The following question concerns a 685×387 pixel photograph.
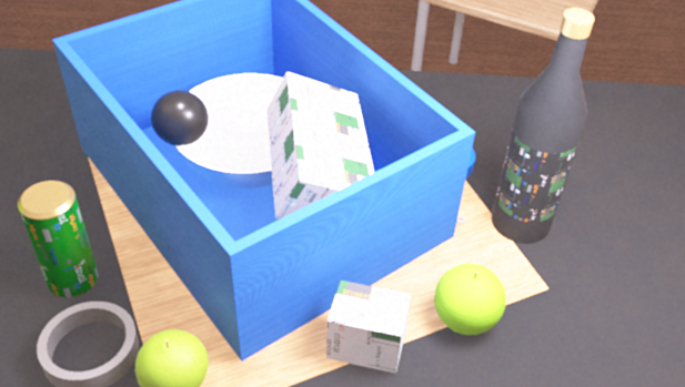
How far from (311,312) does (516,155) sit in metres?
0.287

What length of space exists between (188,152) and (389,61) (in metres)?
1.597

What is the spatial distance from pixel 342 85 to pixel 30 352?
18.59 inches

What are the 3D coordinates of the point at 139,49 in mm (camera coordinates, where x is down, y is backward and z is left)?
(-181, -965, 254)

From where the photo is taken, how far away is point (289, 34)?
40.99 inches

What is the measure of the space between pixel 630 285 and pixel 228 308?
0.471 meters

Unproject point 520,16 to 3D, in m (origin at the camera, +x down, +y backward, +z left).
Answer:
(-0.443, -1.859, -0.443)

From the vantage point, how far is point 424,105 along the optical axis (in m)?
0.847

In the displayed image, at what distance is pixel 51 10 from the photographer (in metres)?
2.620

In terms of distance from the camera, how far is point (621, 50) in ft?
8.497

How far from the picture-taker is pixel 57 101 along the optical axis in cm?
109.1

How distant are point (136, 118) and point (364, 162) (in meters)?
0.359

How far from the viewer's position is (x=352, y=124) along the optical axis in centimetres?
87.8

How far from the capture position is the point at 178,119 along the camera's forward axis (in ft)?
2.888

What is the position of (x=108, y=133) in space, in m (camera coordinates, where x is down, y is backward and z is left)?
(-0.067, -0.866, 0.261)

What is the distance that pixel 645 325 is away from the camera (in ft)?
2.774

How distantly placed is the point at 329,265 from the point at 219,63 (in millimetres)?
400

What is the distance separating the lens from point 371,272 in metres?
0.855
